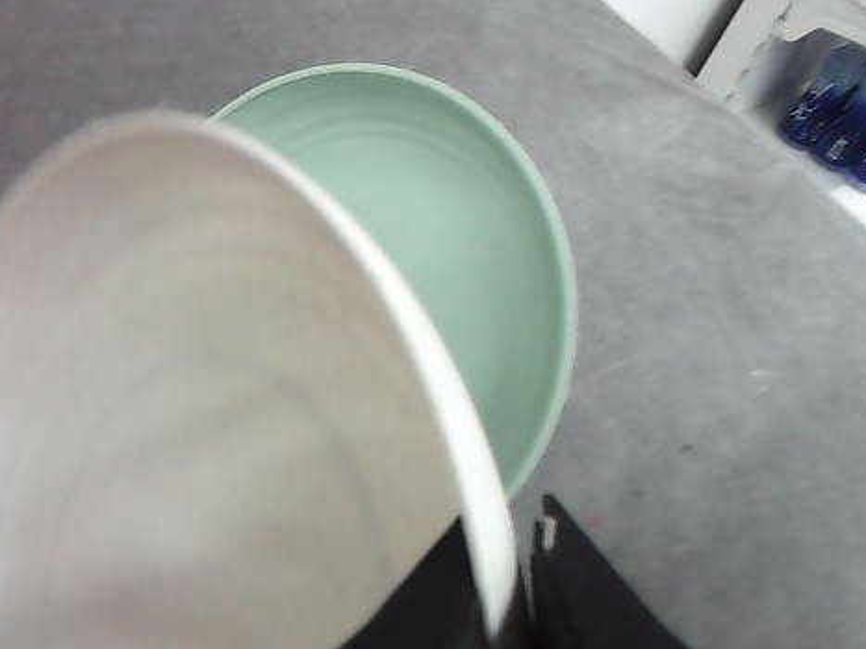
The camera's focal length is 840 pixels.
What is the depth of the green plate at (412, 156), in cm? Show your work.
Physical size ≈ 15.8 cm
Edge pixels: (317, 67), (566, 385)
Apparent size = √((566 - 317)² + (385 - 67)²) = 404 px
Distance from the camera = focal length · physical size / apparent size = 840 · 15.8 / 404 = 32.9 cm
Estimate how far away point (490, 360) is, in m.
0.330
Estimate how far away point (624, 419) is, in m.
0.495
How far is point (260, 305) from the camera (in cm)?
17.7
